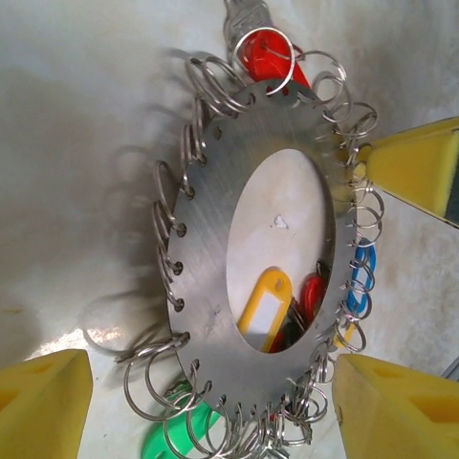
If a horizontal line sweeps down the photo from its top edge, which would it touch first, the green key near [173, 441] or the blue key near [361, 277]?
the blue key
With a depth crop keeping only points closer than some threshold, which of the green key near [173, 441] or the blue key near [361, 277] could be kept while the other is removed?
the green key
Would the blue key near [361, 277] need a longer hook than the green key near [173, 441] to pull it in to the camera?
yes
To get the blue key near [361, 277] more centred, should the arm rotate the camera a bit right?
yes
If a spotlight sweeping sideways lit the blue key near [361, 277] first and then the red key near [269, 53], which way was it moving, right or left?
left
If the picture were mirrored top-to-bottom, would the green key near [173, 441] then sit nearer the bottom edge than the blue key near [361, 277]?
no
